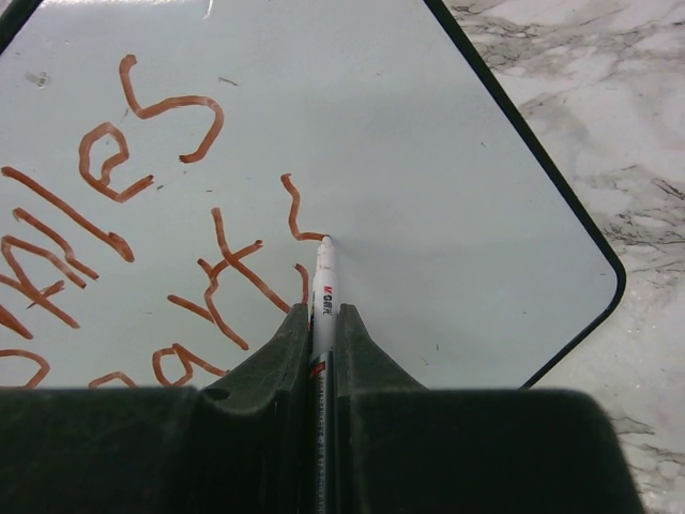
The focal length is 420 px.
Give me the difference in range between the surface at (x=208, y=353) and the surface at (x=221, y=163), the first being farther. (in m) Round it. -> 0.03 meters
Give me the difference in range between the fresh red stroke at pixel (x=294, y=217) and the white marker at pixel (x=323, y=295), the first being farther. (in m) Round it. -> 0.03 meters
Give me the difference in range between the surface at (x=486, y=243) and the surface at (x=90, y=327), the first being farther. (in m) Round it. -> 0.03 meters
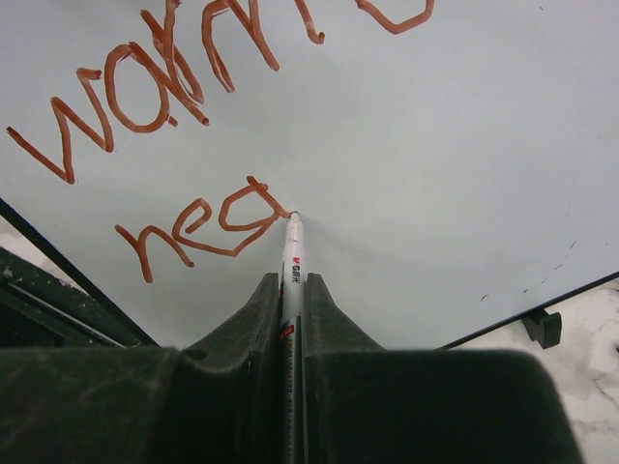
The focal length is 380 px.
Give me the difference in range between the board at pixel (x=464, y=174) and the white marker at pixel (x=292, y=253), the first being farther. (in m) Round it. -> 0.03 meters
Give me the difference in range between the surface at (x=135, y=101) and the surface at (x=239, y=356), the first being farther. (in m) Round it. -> 0.06 meters
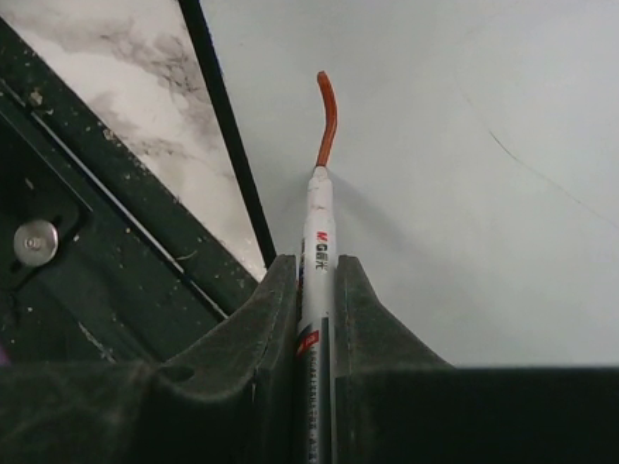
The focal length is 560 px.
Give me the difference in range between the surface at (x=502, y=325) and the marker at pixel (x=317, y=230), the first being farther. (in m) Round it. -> 0.06 meters
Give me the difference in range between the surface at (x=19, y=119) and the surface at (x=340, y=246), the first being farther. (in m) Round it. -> 0.17 meters
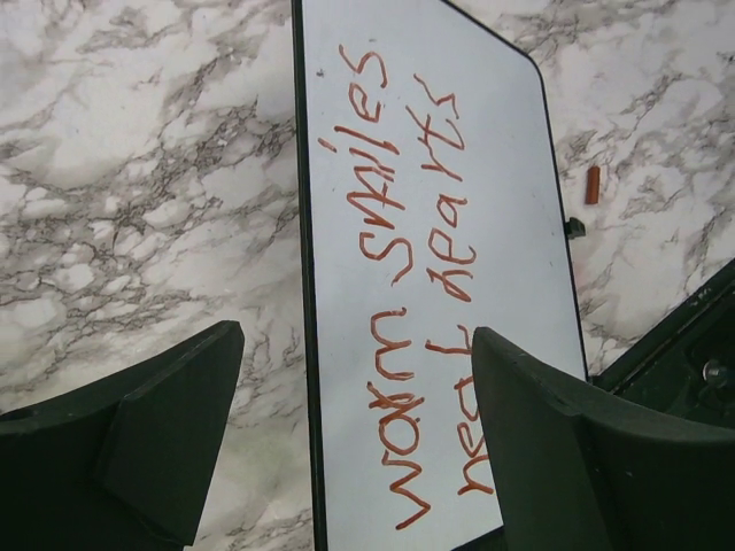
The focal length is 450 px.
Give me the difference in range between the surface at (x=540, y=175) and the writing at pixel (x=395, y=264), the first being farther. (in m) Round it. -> 0.14 meters
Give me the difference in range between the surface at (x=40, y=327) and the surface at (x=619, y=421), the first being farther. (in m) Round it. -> 0.30 meters
